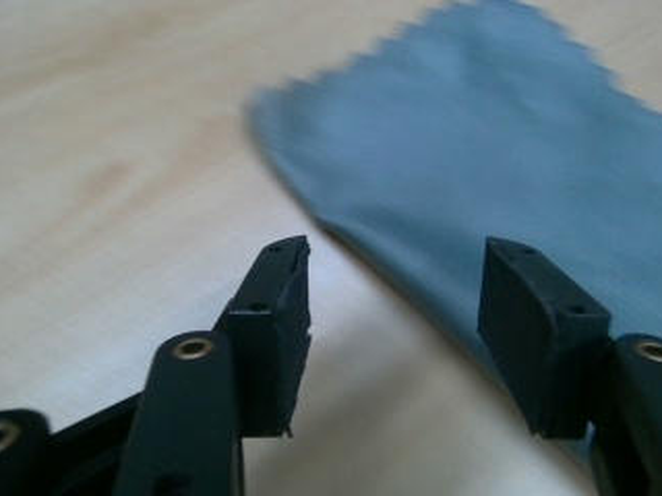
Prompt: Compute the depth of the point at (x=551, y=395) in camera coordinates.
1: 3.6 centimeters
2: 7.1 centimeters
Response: 2

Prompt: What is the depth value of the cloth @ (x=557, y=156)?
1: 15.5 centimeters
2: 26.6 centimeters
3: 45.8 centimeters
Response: 1

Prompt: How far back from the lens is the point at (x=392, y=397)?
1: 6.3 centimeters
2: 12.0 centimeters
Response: 2

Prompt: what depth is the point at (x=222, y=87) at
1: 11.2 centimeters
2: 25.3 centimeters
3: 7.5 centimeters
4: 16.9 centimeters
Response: 4

